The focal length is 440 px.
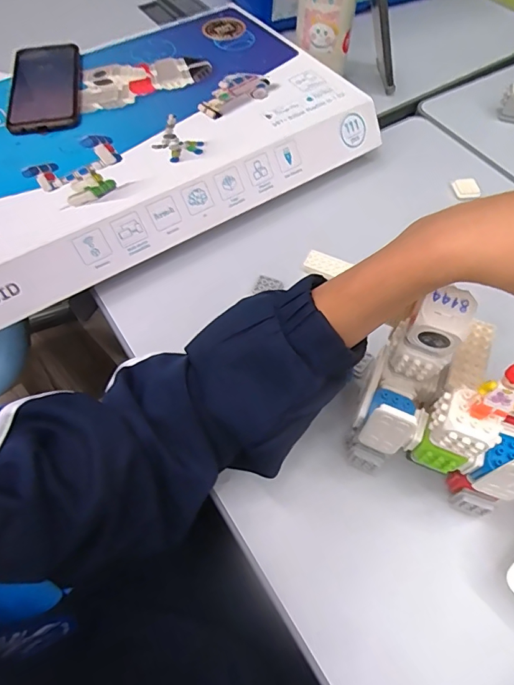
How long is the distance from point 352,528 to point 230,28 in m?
0.636

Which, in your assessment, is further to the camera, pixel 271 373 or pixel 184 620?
pixel 184 620

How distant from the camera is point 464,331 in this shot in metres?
0.243

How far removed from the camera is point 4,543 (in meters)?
0.224

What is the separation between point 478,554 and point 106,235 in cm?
41.9

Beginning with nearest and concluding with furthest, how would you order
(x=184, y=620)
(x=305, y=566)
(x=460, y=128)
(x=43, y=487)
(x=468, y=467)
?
(x=43, y=487) → (x=468, y=467) → (x=305, y=566) → (x=184, y=620) → (x=460, y=128)

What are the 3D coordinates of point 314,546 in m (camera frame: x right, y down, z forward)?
(0.045, 0.159, 0.336)

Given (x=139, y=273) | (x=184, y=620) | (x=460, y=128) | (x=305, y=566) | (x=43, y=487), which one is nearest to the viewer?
(x=43, y=487)

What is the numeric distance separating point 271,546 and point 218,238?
316mm

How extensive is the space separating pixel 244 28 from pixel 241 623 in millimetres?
708

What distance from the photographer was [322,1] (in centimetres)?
53.0

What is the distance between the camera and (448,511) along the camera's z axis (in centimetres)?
34.0

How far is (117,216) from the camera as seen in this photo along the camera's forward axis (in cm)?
42.1

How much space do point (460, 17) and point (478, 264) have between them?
0.845 m

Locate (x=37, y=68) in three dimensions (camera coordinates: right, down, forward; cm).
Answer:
(-26.2, -32.8, 53.8)

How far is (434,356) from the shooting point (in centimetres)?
27.7

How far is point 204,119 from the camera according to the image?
1.636 ft

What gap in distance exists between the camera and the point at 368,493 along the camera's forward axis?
0.346 metres

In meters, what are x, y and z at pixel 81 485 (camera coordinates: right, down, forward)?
(-0.101, 0.083, 0.254)

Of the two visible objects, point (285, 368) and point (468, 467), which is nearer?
point (285, 368)

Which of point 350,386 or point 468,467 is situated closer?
point 468,467

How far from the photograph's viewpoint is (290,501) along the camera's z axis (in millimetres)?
346

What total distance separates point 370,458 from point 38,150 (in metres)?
0.446
